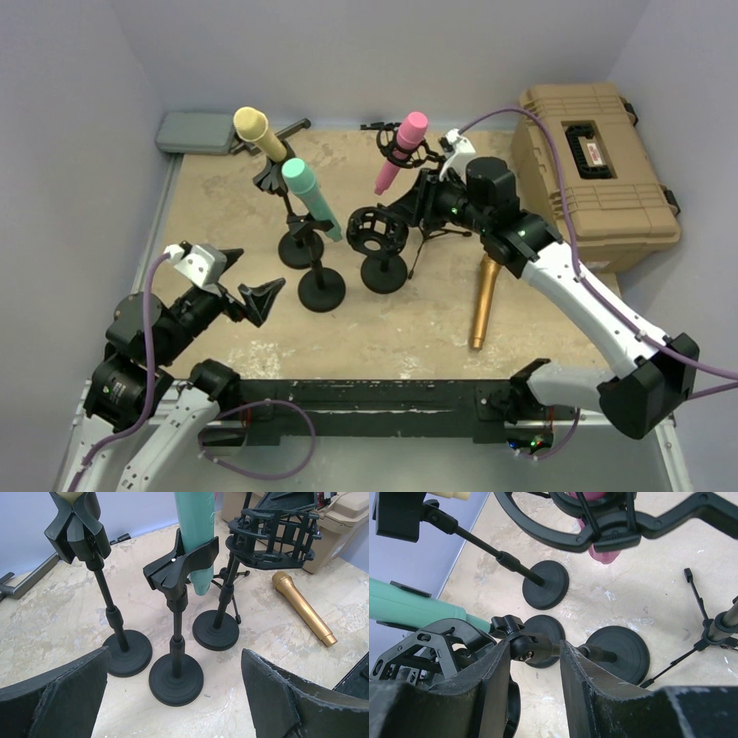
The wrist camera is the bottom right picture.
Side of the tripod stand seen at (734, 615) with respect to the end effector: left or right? Right
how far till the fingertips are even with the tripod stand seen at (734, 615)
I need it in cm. 3 cm
